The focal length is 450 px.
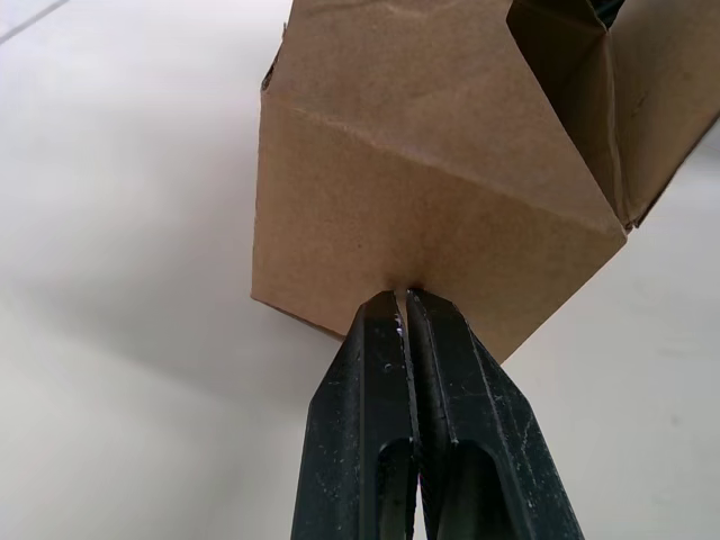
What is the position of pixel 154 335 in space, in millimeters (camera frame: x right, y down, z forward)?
(-60, 19, 128)

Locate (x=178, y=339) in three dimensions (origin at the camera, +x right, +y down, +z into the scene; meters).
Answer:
(-0.053, 0.020, 0.128)

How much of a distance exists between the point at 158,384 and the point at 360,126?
0.091 m

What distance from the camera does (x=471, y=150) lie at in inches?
3.03

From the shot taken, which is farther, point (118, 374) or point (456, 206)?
point (118, 374)

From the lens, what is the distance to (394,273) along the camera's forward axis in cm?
9.7

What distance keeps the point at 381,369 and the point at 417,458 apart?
0.013 metres

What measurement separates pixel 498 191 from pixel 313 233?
0.040 m

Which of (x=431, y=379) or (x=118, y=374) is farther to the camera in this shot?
(x=118, y=374)

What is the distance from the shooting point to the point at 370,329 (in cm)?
7.8

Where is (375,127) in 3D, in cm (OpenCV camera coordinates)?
(0.2, -2.4, 7.5)

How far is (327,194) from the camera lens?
8.8cm

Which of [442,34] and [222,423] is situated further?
[222,423]

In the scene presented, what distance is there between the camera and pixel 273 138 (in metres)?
0.082

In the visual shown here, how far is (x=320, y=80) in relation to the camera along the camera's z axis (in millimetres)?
77

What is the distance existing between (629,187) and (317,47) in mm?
73

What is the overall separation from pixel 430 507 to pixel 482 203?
49mm

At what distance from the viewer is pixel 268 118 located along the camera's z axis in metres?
0.079

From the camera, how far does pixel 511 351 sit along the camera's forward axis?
11.0 cm

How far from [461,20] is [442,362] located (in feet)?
0.218

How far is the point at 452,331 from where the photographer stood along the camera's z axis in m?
0.076
